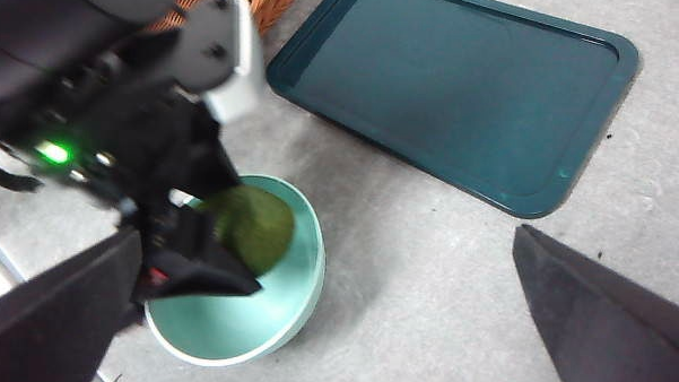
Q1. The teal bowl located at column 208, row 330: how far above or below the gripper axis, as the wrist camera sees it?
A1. 16.7 centimetres down

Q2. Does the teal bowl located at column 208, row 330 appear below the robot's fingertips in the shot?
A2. Yes

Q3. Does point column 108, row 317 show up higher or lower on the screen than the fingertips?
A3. Lower

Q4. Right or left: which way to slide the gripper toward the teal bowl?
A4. Left

